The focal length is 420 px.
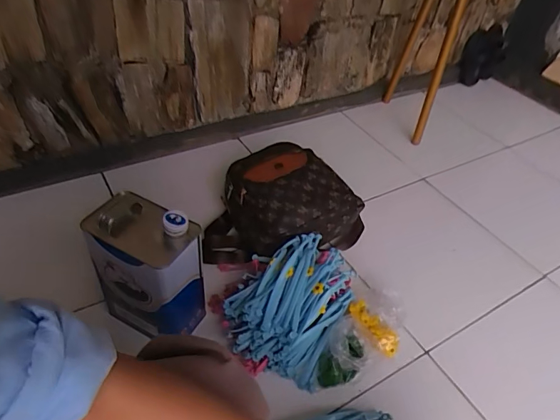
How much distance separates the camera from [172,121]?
106.3 cm

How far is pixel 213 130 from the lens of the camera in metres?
1.15

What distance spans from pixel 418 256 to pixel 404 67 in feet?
2.46

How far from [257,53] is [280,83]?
0.12m

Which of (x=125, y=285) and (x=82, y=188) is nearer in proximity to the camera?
(x=125, y=285)

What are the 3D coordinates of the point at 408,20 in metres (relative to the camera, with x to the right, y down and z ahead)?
(0.399, -0.589, 1.296)

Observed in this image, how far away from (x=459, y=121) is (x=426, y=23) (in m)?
0.33

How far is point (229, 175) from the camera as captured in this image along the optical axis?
3.127ft

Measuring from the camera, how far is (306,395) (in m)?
0.72

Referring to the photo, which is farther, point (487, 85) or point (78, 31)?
point (487, 85)

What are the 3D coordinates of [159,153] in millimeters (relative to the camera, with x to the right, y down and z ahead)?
(-316, -148, 1096)

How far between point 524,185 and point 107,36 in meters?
1.14

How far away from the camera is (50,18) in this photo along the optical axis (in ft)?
2.63

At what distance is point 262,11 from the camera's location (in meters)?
1.04

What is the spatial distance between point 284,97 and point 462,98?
0.73 m

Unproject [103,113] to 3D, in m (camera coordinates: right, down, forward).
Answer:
(-0.412, -0.224, 0.974)

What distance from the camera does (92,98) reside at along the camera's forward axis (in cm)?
93.8

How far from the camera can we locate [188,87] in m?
1.03

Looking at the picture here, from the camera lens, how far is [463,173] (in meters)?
1.20

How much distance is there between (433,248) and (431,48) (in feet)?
2.63

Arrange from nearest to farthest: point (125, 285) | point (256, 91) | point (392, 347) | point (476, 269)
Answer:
point (125, 285)
point (392, 347)
point (476, 269)
point (256, 91)

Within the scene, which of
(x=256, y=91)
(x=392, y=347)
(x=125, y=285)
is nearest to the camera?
(x=125, y=285)

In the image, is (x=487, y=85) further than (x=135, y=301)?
Yes
